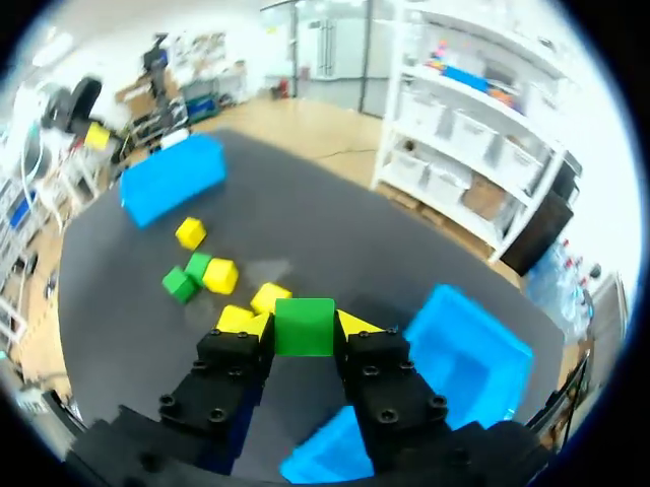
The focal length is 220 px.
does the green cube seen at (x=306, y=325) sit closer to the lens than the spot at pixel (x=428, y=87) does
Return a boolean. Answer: True
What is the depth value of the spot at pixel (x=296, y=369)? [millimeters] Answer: About 199 mm
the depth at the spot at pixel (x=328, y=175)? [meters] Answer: About 0.429 m
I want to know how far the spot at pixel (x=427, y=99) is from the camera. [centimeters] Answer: About 93.8 cm
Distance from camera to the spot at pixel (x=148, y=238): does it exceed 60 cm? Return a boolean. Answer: False
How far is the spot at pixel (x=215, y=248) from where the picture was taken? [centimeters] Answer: About 30.8 cm
